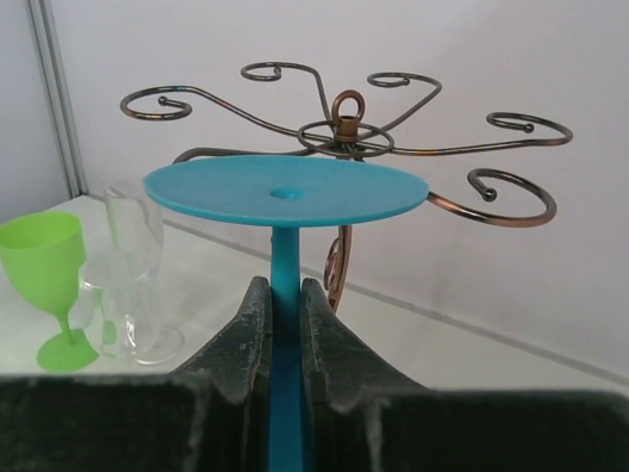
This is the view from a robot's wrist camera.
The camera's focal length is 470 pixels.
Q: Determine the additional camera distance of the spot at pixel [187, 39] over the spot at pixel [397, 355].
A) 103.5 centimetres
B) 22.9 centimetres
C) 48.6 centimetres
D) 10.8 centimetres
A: D
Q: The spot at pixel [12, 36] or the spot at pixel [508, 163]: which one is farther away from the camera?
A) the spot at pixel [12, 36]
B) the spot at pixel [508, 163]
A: A
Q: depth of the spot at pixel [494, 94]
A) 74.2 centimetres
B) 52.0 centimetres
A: B
